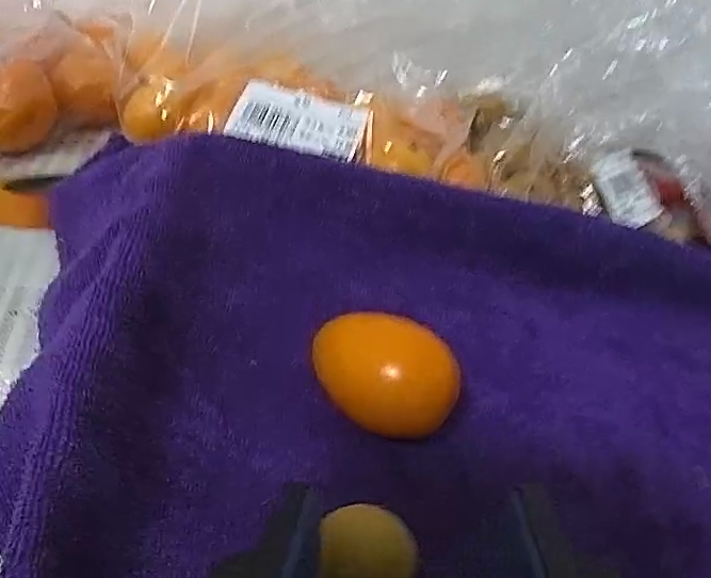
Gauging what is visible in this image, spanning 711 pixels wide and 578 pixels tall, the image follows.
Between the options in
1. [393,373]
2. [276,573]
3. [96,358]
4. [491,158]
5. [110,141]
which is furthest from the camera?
[491,158]

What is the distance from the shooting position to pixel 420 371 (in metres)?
0.17

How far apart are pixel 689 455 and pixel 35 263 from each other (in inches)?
9.19

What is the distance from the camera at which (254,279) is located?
206 millimetres

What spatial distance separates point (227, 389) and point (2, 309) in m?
0.08

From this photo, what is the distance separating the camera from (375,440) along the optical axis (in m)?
0.18

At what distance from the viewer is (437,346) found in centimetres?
17.4

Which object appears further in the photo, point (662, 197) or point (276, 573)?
point (662, 197)

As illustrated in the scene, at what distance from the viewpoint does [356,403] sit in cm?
16.9

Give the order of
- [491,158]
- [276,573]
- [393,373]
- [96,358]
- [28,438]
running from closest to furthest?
[276,573] → [28,438] → [96,358] → [393,373] → [491,158]

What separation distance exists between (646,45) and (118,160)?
10.40 inches

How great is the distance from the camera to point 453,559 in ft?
0.50

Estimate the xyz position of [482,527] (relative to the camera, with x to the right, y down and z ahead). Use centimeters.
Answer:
(3.3, 6.2, 16.2)

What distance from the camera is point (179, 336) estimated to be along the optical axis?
175 millimetres

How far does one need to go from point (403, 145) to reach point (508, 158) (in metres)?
0.06

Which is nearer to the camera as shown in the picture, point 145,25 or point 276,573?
point 276,573

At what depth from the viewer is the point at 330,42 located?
0.943 feet

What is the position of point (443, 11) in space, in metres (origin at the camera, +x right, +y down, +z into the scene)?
(0.041, -0.138, 0.303)

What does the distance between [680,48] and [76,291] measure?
0.31m

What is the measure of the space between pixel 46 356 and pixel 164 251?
51mm

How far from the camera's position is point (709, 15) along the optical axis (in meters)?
0.30

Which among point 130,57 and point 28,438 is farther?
point 130,57

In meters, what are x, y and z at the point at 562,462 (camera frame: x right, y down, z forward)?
(0.062, 0.052, 0.186)
